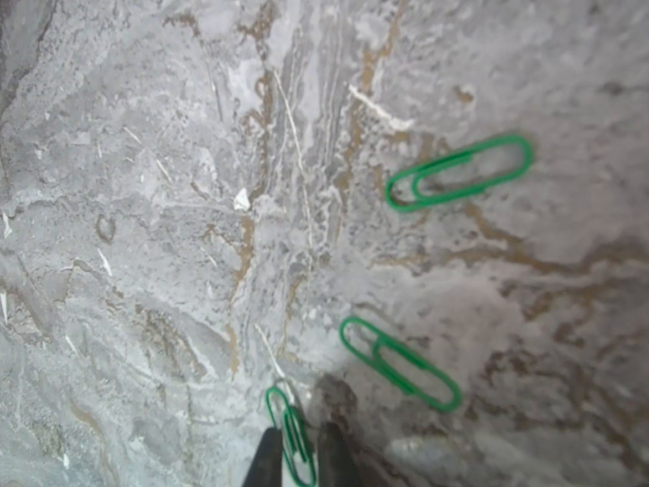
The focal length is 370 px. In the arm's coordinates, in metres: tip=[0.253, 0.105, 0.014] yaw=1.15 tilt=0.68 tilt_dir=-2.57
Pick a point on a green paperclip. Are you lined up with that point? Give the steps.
Green paperclip: pixel (294, 441)
Going straight down, the gripper lands at: (320, 435)
Offset right in the image ≈ -0.009 m
Offset up in the image ≈ -0.005 m
Image right, in the arm's axes = (cos(yaw), sin(yaw)) = (cos(1.15), sin(1.15)) = (0.408, 0.913)
Image up, in the arm's axes = (-sin(yaw), cos(yaw)) = (-0.913, 0.408)
Move = offset right × image right + offset up × image up = -0.009 × (0.408, 0.913) + (-0.005) × (-0.913, 0.408) = (0.001, -0.010) m
Goal = tip + move = (0.253, 0.105) + (0.001, -0.010) = (0.254, 0.095) m
Length of the move = √(0.001² + (-0.010)²) = 0.010 m
Lined up (within 0.02 m)? 0.010 < 0.02, so yes
